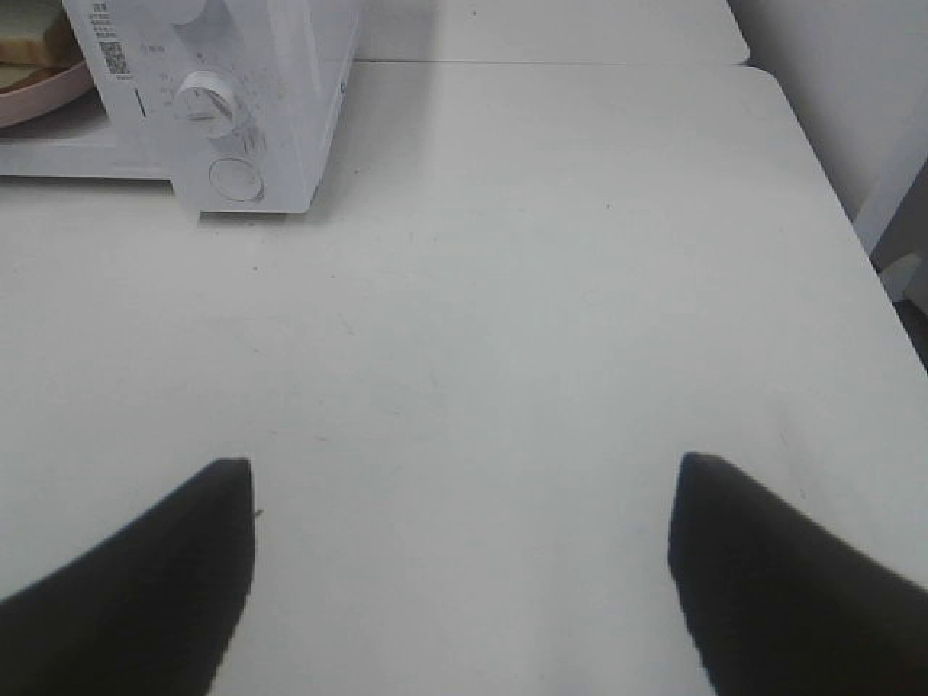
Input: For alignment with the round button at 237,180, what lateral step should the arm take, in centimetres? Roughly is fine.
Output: left by 15 cm
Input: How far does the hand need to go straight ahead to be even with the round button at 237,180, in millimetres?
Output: approx. 406 mm
